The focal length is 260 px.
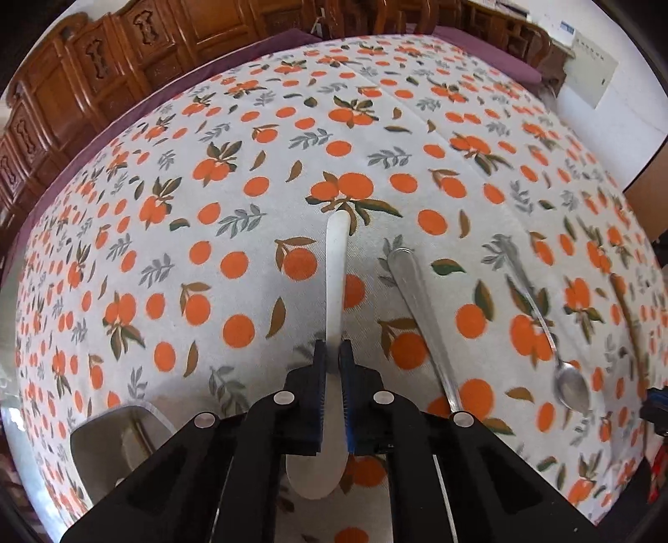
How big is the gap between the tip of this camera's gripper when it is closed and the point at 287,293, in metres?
0.046

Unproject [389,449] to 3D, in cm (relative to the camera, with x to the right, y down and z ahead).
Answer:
(1.6, 4.8, 6.2)

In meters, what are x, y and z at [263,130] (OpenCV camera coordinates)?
(-0.068, -0.148, 0.210)

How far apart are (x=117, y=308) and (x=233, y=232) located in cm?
12.5

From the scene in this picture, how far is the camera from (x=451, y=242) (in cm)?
15.8

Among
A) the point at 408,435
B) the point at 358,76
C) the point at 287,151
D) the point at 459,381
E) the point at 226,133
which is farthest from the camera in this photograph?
the point at 358,76

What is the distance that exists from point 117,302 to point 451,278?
0.848 ft

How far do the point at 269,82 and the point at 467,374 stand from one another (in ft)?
1.243

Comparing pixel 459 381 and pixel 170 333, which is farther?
pixel 170 333

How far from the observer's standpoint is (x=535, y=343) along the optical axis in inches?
5.13

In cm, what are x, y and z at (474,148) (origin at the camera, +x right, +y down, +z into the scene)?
(13.2, -12.7, 18.9)

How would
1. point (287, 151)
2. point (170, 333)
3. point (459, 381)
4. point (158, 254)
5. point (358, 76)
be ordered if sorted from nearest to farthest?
point (459, 381), point (170, 333), point (158, 254), point (287, 151), point (358, 76)

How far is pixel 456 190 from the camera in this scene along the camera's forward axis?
0.566ft

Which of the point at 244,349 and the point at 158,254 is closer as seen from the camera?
the point at 244,349

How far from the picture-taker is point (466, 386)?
127 mm

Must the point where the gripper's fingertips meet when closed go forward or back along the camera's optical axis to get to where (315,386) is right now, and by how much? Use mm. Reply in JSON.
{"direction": "back", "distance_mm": 43}

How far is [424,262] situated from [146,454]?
237 mm

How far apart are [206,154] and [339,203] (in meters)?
0.152

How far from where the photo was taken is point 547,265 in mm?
147

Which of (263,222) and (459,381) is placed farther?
(263,222)

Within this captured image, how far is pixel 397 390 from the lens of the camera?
0.429 feet

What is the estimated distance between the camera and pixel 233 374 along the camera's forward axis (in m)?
0.139

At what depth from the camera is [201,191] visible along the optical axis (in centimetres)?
18.9

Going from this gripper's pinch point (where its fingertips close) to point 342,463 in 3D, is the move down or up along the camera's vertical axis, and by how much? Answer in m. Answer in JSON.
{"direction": "down", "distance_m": 0.064}

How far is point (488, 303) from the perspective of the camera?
0.143 meters

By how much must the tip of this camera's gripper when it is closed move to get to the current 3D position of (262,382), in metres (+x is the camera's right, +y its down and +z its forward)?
(-0.041, 0.022, 0.006)

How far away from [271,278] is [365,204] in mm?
81
